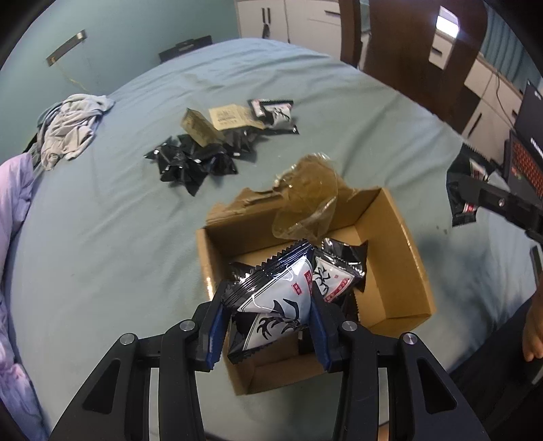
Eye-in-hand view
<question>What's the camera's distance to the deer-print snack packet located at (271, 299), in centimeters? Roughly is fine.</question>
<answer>about 10 centimeters</answer>
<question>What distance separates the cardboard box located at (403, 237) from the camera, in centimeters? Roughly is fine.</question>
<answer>about 16 centimeters</answer>
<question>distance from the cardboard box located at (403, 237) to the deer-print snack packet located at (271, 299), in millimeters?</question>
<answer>about 142 millimeters</answer>
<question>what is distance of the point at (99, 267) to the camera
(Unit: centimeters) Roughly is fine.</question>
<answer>about 22 centimeters</answer>
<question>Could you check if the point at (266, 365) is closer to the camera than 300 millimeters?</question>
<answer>yes</answer>
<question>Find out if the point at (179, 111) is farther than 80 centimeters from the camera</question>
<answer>no</answer>
